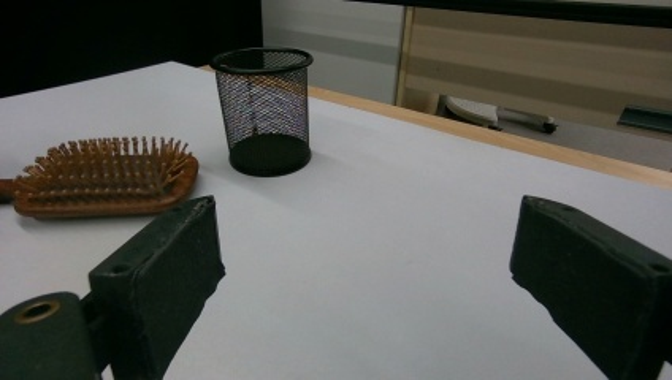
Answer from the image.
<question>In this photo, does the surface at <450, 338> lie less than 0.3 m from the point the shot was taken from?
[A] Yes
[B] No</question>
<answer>[A] Yes</answer>
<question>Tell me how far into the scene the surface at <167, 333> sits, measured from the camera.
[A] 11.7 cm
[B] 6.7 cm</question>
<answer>[B] 6.7 cm</answer>
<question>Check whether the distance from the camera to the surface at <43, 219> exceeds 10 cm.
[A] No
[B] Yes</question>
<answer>[B] Yes</answer>
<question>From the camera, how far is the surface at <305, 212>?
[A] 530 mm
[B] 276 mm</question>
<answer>[B] 276 mm</answer>
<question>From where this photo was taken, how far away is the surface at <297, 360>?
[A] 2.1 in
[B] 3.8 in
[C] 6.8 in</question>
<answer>[C] 6.8 in</answer>
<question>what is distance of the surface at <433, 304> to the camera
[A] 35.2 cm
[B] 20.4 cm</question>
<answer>[B] 20.4 cm</answer>
